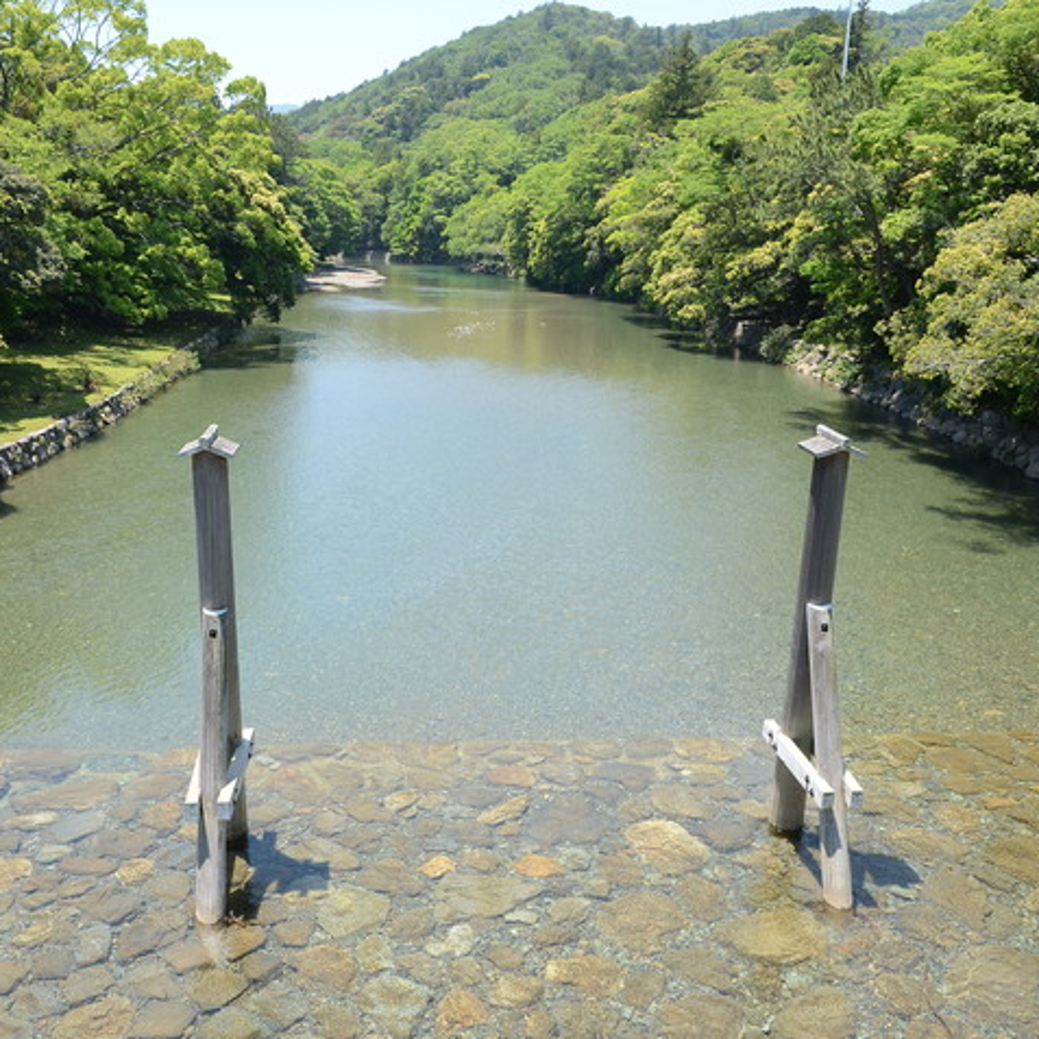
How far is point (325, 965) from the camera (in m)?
4.703
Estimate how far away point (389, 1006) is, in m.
4.488
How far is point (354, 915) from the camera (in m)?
5.105
